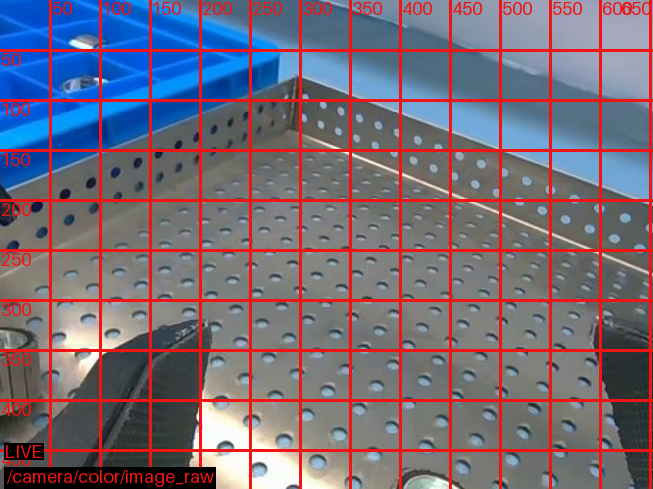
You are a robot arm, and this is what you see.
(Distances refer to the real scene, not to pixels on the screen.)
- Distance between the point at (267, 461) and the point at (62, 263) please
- They're about 15.8cm apart.
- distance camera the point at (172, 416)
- 8.1cm, roughly.
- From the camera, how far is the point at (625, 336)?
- Its depth is about 9.0cm.
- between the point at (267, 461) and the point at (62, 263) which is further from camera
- I'd go with the point at (62, 263).
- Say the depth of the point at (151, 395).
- Somewhere near 7.4cm.
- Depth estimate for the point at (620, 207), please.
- 34.5cm or so.
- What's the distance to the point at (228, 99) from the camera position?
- I'd estimate 40.5cm.
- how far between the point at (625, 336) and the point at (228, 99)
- 35.6cm or so.
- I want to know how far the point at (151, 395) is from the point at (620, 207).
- roughly 34.2cm
